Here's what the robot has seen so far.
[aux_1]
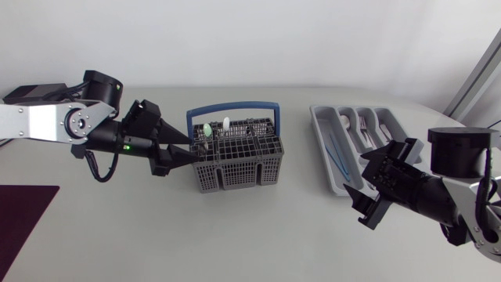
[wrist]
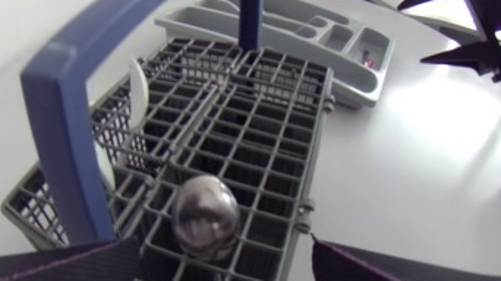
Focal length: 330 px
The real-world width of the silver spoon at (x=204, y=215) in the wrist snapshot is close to 2.5 centimetres.
